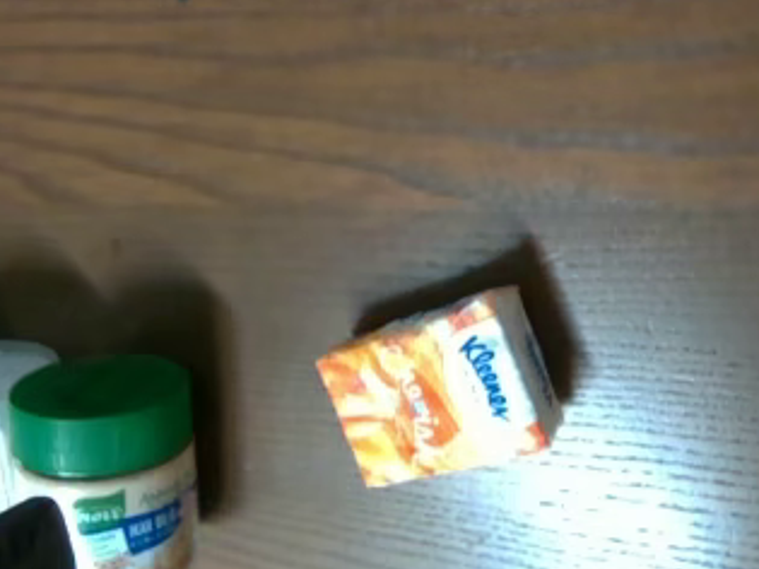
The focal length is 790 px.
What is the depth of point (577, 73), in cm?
24.5
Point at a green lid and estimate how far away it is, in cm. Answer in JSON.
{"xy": [102, 408], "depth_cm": 28.3}
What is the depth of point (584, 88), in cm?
24.5
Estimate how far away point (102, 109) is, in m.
0.313
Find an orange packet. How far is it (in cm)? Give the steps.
Location: (439, 386)
Opposite edges: (415, 318), (465, 468)
Apparent size = √((465 − 415)² + (468 − 318)²) = 158 px
Physical size ≈ 5.2 cm
Depth = focal length × physical size ÷ apparent size = 790 × 5.2 ÷ 158 = 26.0 cm
